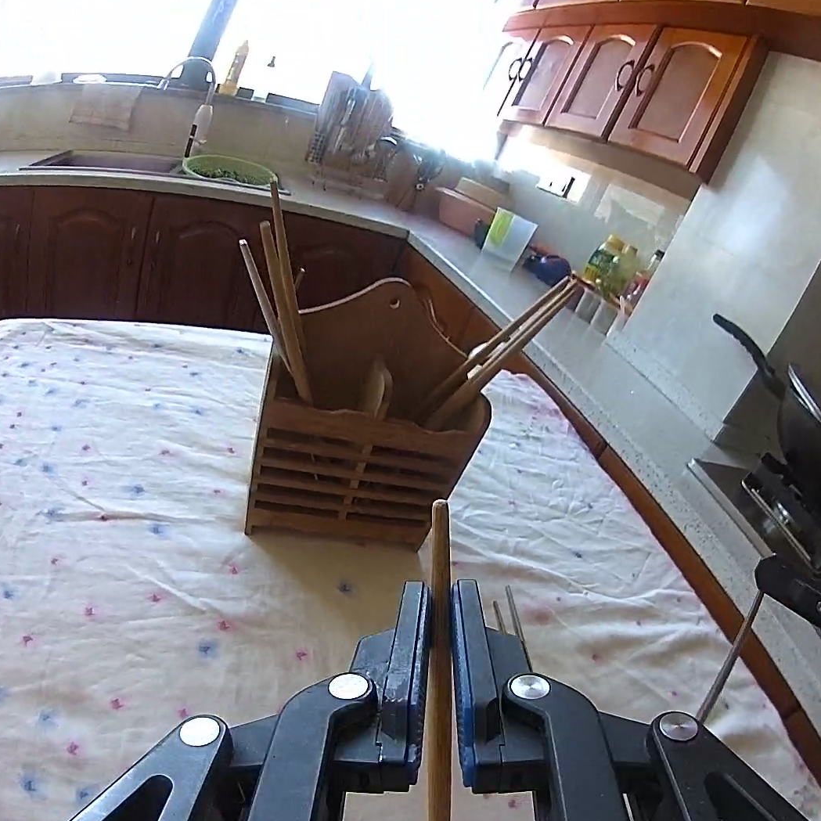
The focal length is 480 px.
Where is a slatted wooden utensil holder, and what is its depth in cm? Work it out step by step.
Pixel: (338, 472)
Endpoints: (361, 539), (386, 280)
Apparent size = sqrt((386 - 361)^2 + (539 - 280)^2) = 260 px
True size ≈ 18.7 cm
Distance = focal length * true size / apparent size = 480 * 18.7 / 260 = 34.5 cm
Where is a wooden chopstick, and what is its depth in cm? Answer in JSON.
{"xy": [438, 758], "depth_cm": 10.6}
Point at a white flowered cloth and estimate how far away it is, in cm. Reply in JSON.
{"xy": [64, 588], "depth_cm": 22.7}
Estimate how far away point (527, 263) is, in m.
1.475
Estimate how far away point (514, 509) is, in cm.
48.1
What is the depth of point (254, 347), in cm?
51.8
